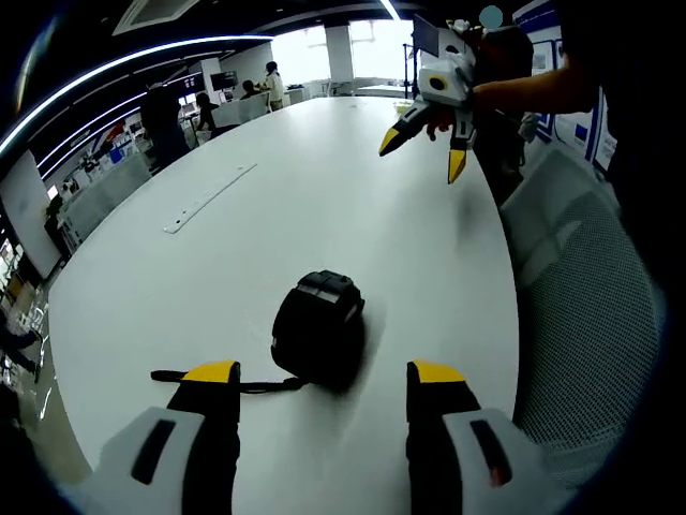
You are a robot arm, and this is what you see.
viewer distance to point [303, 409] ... 0.17m
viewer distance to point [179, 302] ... 0.25m
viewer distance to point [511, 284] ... 0.23m
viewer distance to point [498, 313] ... 0.21m
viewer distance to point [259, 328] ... 0.22m
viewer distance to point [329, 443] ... 0.14m
